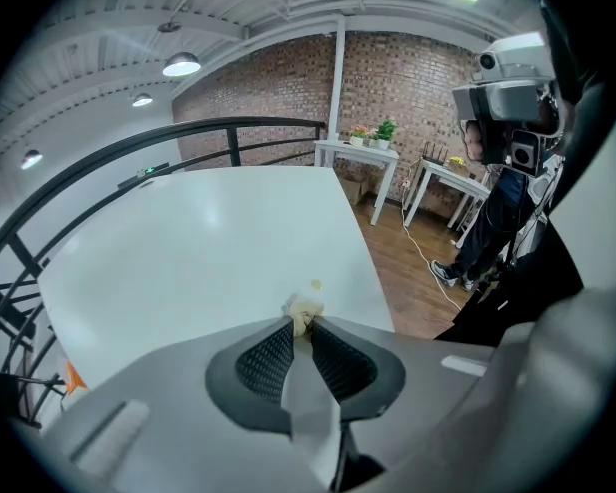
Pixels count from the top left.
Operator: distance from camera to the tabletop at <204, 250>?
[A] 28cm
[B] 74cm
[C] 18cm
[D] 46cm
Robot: C
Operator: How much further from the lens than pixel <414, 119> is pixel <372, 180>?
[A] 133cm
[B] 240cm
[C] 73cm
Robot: C
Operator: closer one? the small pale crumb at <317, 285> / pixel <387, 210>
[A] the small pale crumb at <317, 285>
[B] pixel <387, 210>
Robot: A
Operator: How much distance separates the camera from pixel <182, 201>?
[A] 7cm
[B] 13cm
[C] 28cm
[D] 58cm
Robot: C
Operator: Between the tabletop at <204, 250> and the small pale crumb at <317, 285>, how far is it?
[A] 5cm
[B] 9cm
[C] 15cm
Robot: C
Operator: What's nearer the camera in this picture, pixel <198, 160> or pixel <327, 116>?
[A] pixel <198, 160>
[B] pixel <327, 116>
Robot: A
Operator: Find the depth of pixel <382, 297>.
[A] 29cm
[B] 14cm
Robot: B
